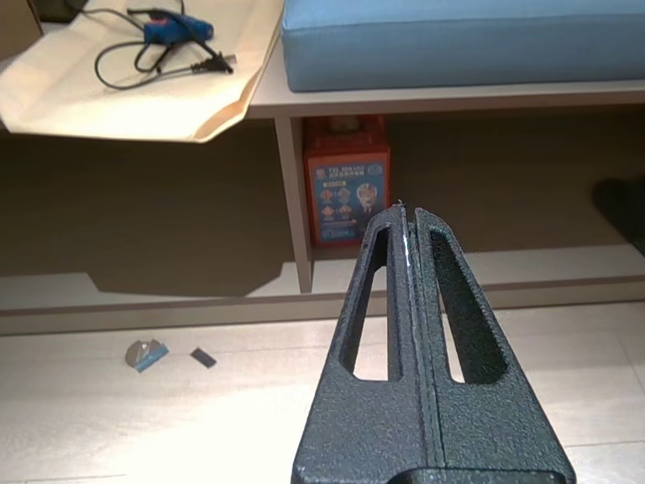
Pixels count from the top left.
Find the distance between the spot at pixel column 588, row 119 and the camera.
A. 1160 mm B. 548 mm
A
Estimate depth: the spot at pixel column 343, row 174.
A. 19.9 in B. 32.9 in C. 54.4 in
B
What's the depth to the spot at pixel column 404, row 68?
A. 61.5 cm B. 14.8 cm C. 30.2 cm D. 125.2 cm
A
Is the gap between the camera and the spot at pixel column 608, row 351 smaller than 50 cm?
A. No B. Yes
A
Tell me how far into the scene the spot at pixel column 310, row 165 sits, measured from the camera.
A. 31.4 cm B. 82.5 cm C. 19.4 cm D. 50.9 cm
B
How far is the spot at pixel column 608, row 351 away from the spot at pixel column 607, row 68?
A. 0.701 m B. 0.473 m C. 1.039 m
B
